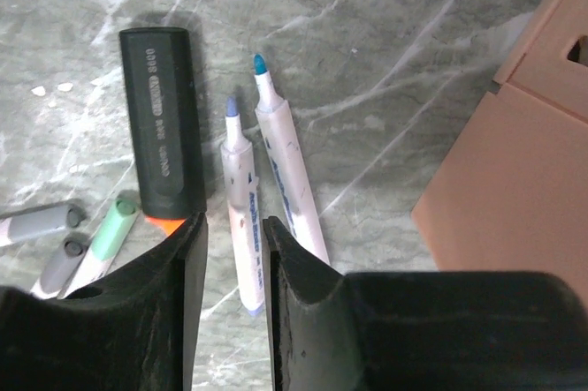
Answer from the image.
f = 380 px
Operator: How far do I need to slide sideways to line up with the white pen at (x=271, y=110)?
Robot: right 14 mm
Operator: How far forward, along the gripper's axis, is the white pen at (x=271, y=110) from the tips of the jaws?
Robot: 27 mm
